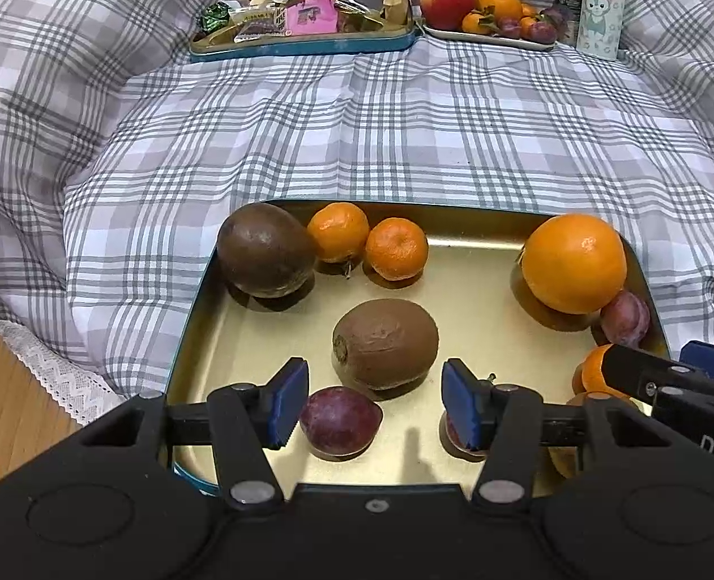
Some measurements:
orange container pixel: no orange container in this image
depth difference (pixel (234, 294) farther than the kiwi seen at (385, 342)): 68 millimetres
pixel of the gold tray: (195, 353)
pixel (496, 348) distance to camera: 268 millimetres
